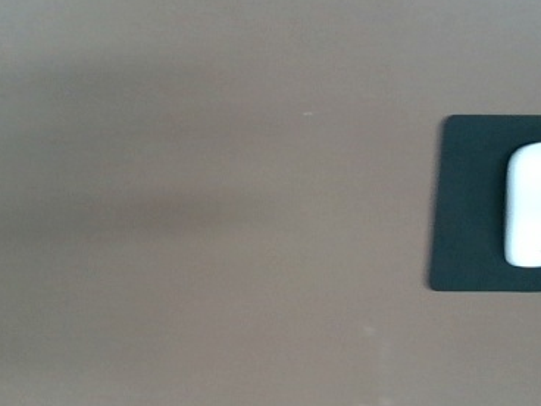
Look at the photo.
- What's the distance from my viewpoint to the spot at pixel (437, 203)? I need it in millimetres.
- 487 millimetres
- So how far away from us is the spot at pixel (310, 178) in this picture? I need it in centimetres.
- 48.4 centimetres
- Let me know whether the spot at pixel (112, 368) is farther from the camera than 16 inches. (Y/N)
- Y
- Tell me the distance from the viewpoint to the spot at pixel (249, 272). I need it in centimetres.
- 52.0 centimetres
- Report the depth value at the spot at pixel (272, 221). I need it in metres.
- 0.500 metres
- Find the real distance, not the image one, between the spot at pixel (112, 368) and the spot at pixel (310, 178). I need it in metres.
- 0.280 metres
